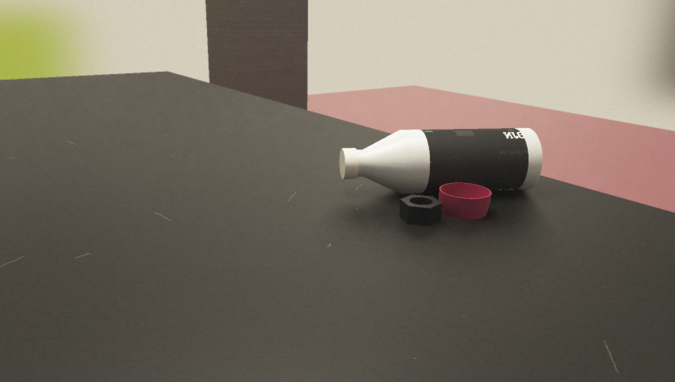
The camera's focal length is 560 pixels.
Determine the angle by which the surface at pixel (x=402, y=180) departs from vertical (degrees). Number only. 19
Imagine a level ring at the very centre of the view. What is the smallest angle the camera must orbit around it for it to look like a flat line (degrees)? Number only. 18
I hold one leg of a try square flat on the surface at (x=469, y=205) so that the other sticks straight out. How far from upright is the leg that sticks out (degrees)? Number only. 86
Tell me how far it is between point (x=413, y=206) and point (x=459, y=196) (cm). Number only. 7.9
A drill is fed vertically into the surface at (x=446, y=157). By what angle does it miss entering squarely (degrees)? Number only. 67
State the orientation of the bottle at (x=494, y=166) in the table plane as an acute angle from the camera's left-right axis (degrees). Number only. 10
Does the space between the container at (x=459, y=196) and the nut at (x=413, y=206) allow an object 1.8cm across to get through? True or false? False.
